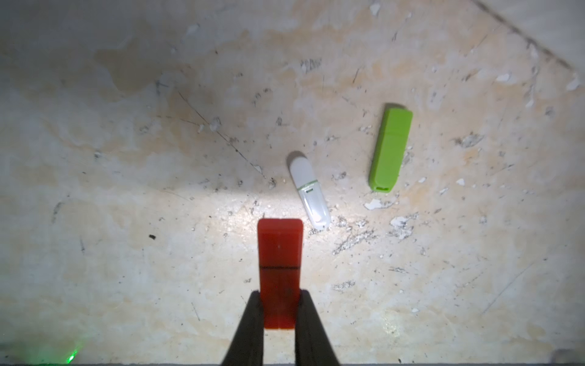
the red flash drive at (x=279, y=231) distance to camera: 7.0 cm.
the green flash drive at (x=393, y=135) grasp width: 2.1 cm.
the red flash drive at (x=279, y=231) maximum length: 3.9 cm.
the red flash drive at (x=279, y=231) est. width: 1.4 cm.
